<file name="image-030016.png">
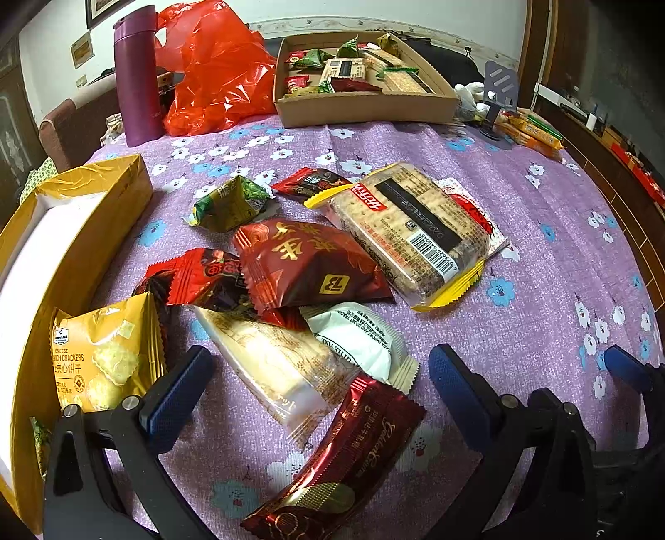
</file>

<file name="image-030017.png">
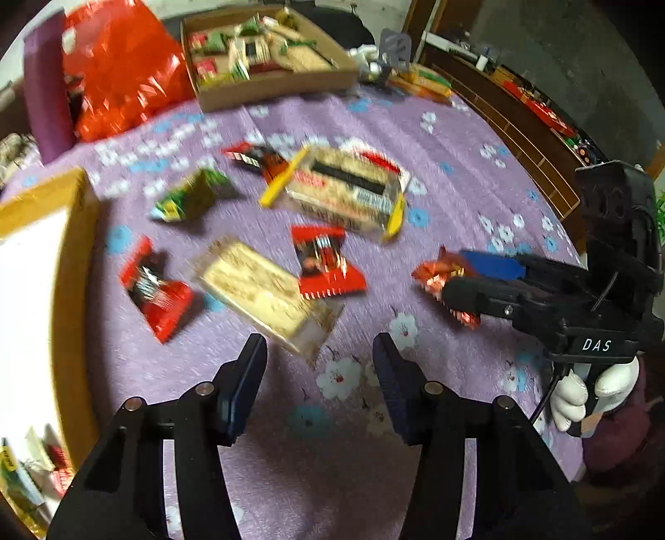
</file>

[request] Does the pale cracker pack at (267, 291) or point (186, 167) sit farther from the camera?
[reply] point (186, 167)
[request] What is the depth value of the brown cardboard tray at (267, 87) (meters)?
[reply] approximately 0.226 meters
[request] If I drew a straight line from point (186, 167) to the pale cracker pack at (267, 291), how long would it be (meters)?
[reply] approximately 0.140 meters
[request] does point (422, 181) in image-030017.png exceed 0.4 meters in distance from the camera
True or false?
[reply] false
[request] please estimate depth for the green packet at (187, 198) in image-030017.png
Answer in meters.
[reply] approximately 0.143 meters
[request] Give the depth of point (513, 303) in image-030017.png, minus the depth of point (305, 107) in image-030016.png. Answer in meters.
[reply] -0.117 meters
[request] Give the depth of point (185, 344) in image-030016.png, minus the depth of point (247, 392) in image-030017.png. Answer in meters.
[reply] 0.027 meters
